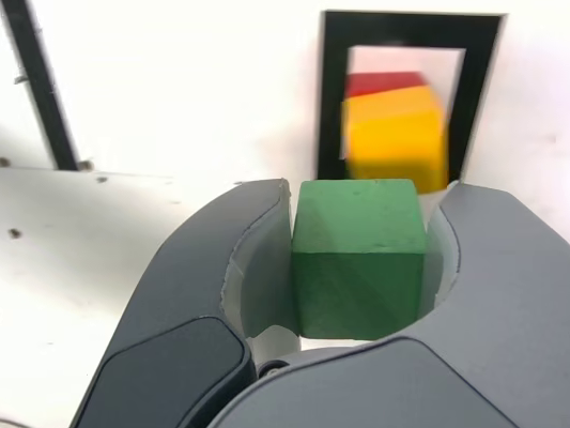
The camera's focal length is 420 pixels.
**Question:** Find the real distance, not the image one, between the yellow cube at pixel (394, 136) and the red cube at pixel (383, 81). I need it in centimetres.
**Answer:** Close to 6.1 centimetres.

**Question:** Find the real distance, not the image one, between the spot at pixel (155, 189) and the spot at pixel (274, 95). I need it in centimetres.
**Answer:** Close to 11.4 centimetres.

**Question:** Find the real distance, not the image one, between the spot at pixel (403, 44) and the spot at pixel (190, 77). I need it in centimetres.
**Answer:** Close to 12.7 centimetres.

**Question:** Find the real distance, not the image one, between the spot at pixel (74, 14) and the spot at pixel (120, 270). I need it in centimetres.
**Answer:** Close to 19.6 centimetres.

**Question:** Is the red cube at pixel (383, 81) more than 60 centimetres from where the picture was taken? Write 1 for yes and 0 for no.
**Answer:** 0

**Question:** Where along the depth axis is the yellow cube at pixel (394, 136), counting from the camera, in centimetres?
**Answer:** That's 18.0 centimetres.

